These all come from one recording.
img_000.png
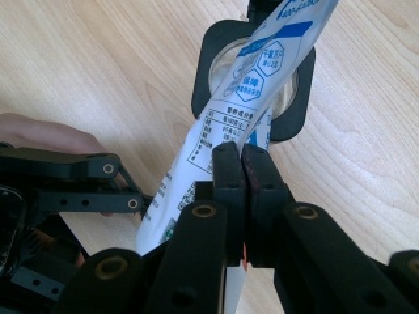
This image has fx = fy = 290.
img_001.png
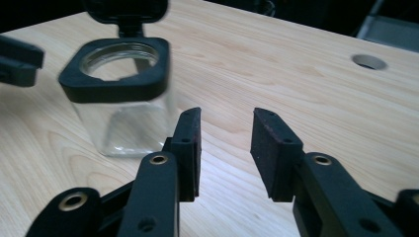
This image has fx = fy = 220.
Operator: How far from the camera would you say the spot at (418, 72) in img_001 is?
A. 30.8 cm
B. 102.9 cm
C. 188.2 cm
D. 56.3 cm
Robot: A.
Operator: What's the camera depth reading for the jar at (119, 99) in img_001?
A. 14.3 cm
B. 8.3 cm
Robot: A.
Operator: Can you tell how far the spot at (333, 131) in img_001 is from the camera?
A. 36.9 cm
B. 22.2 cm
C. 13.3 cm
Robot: B.
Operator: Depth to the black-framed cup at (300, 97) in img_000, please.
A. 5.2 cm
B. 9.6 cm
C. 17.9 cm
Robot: C.
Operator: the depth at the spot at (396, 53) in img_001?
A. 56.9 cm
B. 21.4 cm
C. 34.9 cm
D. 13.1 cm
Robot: C.
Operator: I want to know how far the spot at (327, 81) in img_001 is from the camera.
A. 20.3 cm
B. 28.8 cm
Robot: B.
